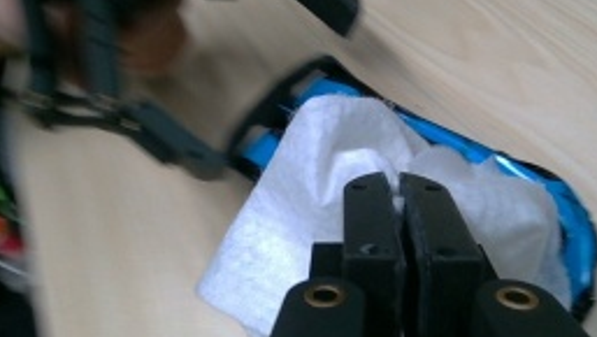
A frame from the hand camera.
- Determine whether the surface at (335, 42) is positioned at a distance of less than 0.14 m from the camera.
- Nope
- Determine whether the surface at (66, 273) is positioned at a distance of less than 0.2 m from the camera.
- Nope
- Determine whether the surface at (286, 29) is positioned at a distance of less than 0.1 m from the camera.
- Nope
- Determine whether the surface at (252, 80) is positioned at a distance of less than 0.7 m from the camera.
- Yep
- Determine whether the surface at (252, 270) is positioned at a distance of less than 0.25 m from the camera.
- Yep
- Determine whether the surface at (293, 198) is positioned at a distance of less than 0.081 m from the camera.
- Nope
